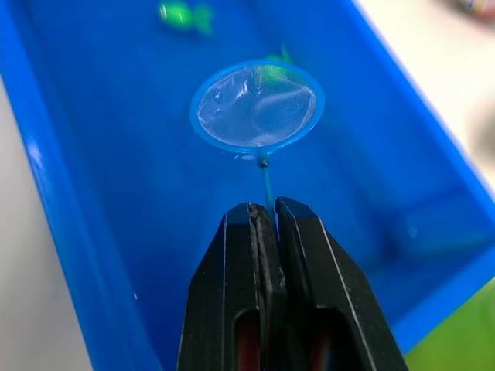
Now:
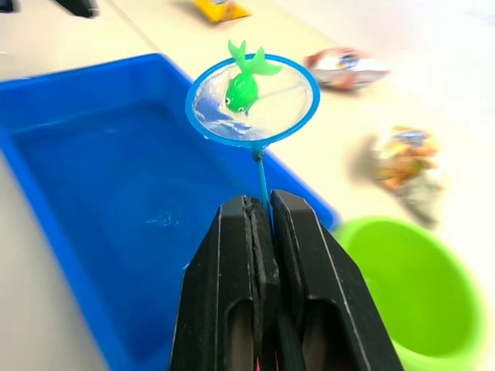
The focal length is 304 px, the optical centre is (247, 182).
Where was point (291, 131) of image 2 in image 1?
moved
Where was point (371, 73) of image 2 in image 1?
out of view
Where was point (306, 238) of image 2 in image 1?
on the gripper
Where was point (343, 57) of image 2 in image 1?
out of view
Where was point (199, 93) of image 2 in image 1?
moved
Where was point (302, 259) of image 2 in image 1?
on the gripper
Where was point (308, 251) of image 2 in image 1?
on the gripper
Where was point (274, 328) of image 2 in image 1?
on the gripper
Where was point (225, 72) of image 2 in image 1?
moved
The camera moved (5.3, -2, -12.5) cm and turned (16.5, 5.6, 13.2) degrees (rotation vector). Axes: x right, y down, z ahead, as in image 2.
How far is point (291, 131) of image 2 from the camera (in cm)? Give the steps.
Match in image 1: it moved, so can't triangulate
Depth by eye ≈ 16.2 cm
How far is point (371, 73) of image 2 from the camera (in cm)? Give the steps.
Match in image 1: out of view, so can't triangulate
Depth by eye ≈ 53.3 cm
